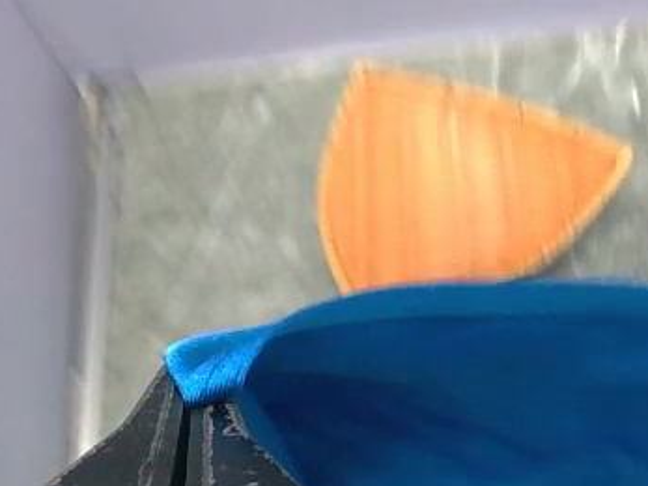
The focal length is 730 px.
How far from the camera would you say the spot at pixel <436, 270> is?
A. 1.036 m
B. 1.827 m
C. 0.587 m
C.
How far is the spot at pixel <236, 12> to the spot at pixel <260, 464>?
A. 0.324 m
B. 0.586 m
B.
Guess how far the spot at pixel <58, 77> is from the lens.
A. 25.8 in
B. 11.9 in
A.
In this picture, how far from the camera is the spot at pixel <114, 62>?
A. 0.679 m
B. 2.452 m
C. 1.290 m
A.
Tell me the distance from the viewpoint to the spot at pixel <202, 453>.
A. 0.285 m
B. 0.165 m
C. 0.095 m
C.
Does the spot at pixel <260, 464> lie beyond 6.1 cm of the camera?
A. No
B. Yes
B.
